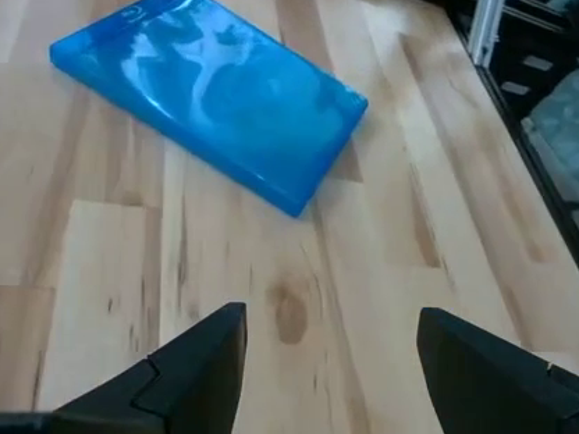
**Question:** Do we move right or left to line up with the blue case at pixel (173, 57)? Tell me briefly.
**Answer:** Going by the photo, left.

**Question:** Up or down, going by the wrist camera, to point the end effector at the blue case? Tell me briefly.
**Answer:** Up, in its own frame.

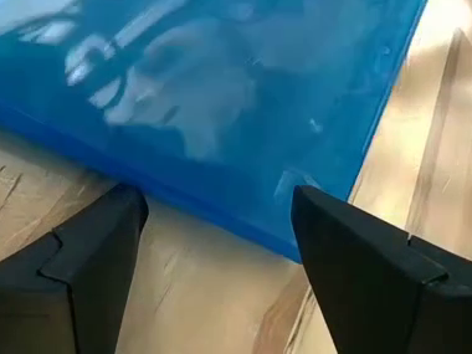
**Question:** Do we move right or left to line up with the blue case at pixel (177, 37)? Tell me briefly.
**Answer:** Going by the photo, left.

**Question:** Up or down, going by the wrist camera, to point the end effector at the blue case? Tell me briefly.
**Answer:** Up, in its own frame.

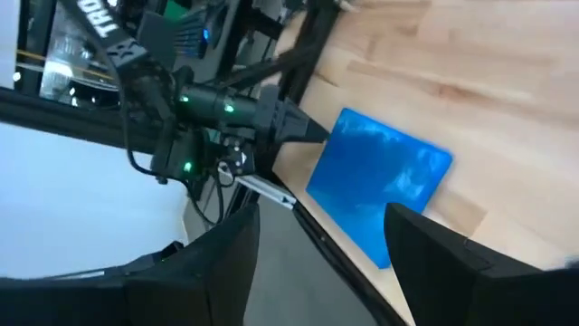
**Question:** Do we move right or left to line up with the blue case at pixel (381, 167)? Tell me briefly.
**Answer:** Going by the photo, right.

